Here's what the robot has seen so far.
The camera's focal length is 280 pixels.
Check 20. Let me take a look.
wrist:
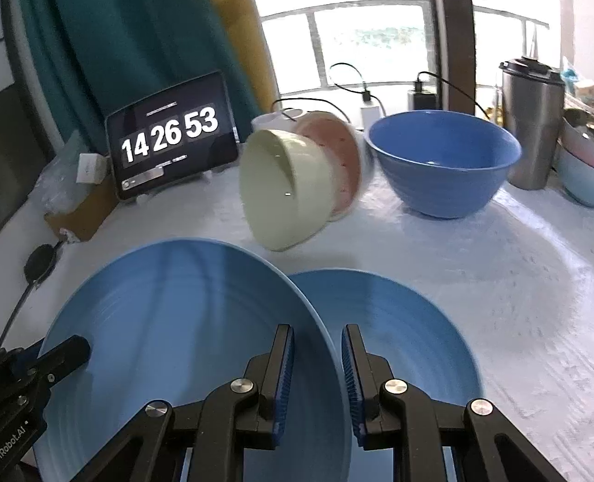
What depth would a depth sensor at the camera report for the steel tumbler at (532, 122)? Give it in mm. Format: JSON {"value_mm": 218}
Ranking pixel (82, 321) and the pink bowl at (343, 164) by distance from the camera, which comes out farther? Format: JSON {"value": "pink bowl at (343, 164)"}
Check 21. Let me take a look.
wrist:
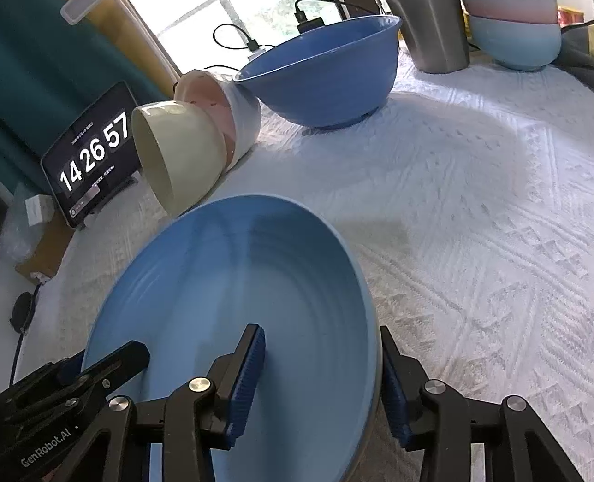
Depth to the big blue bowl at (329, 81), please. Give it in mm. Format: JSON {"value_mm": 184}
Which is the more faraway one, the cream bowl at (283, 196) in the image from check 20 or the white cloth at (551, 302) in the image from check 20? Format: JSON {"value": "cream bowl"}
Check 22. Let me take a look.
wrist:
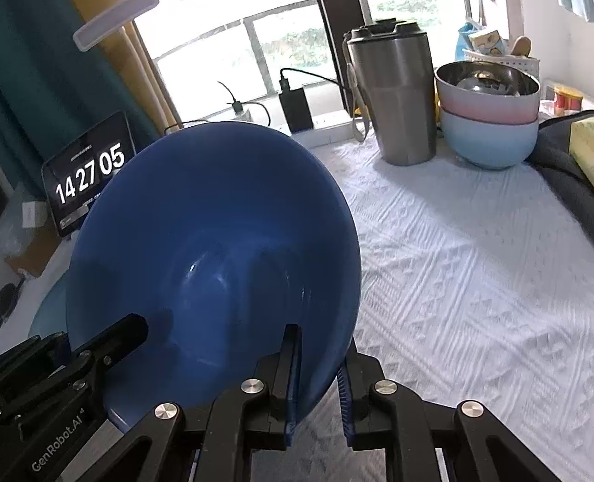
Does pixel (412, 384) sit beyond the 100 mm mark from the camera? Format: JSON {"value": true}
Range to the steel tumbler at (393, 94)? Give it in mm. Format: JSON {"value_mm": 247}
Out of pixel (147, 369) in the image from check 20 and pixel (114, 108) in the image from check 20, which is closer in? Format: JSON {"value": "pixel (147, 369) in the image from check 20"}
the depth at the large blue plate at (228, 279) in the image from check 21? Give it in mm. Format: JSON {"value_mm": 168}
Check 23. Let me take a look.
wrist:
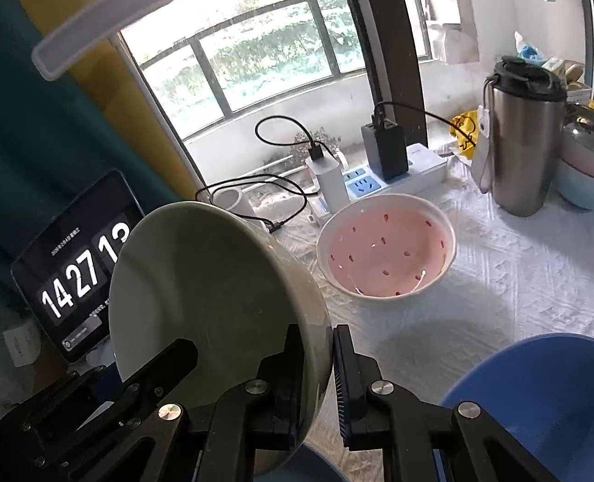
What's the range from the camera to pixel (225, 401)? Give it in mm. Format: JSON {"value_mm": 69}
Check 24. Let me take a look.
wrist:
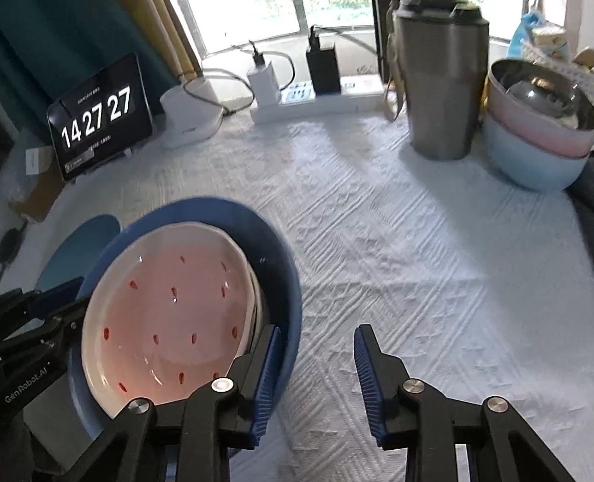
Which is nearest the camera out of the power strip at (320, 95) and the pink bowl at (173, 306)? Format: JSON {"value": "pink bowl"}
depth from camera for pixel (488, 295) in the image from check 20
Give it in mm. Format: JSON {"value_mm": 191}
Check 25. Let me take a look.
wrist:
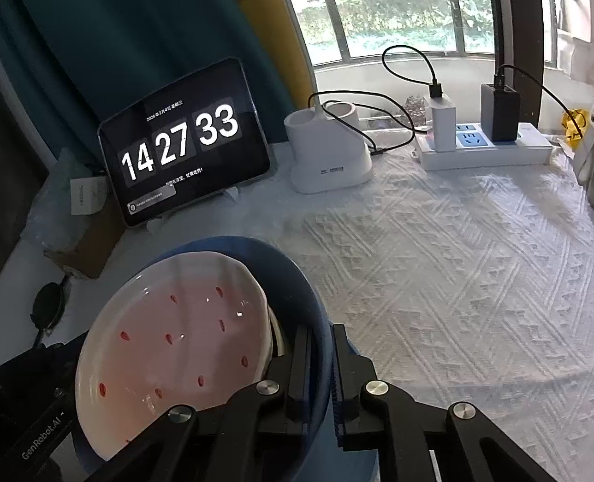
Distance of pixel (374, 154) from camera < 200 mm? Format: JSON {"value": false}
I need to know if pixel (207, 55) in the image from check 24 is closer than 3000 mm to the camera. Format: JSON {"value": true}
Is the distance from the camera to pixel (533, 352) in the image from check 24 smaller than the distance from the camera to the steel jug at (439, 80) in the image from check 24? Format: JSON {"value": true}
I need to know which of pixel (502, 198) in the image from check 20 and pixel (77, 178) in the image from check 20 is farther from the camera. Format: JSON {"value": "pixel (77, 178) in the image from check 20"}
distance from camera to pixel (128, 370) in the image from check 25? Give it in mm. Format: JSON {"value_mm": 140}
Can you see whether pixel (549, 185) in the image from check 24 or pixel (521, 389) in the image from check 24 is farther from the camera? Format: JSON {"value": "pixel (549, 185) in the image from check 24"}
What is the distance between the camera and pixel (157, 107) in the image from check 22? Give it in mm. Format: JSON {"value_mm": 433}
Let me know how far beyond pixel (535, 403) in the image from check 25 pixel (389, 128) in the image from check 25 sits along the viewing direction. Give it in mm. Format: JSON {"value_mm": 252}
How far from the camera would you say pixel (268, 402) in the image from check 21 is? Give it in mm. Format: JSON {"value_mm": 113}
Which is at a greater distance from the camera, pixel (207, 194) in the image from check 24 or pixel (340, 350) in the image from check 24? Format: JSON {"value": "pixel (207, 194) in the image from check 24"}
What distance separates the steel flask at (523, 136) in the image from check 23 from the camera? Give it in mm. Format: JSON {"value_mm": 187}
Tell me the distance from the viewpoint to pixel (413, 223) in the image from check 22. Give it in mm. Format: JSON {"value_mm": 232}
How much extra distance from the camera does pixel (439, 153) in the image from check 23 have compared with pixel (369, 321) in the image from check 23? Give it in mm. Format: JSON {"value_mm": 134}
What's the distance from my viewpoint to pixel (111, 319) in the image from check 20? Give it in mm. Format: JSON {"value_mm": 150}
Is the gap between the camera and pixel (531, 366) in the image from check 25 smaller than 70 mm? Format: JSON {"value": false}
